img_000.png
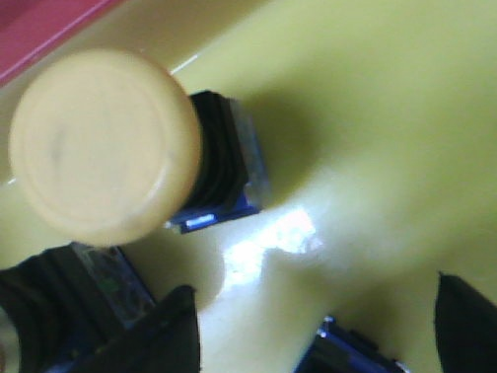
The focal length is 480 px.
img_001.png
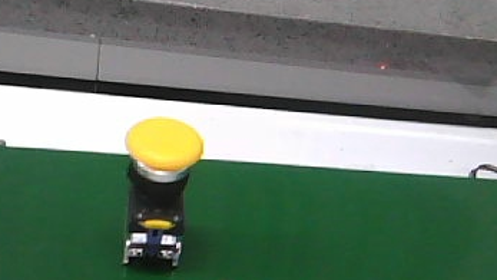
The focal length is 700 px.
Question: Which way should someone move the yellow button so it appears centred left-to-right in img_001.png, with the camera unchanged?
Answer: right

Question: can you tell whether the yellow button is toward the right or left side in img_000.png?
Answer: left

